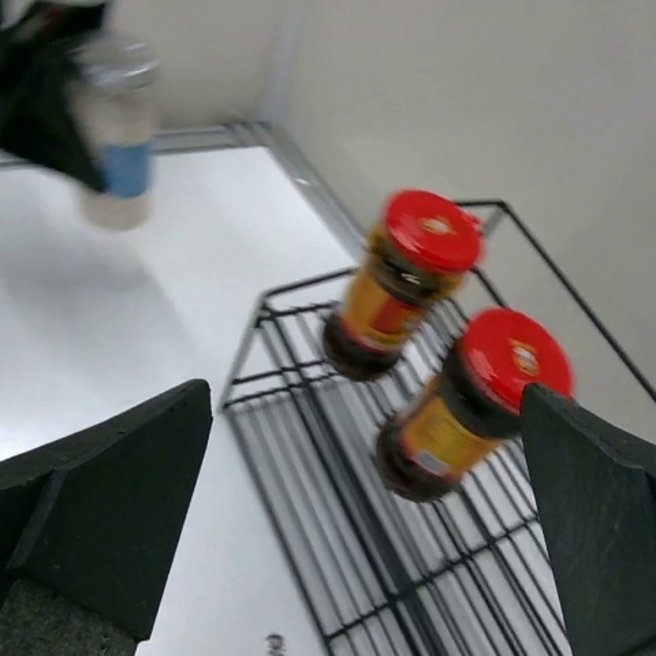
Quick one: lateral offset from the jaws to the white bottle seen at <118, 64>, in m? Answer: From here, 0.181 m left.
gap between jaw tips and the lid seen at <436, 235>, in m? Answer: 0.181 m.
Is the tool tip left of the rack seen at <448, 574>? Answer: yes
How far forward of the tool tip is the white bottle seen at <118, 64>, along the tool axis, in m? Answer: 0.292 m.
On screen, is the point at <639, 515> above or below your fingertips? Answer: In the camera image, the point at <639, 515> is below the fingertips.
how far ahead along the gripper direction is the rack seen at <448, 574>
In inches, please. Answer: Estimated 2.2 in.
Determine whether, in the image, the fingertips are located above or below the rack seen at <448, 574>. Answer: In the image, the fingertips are above the rack seen at <448, 574>.
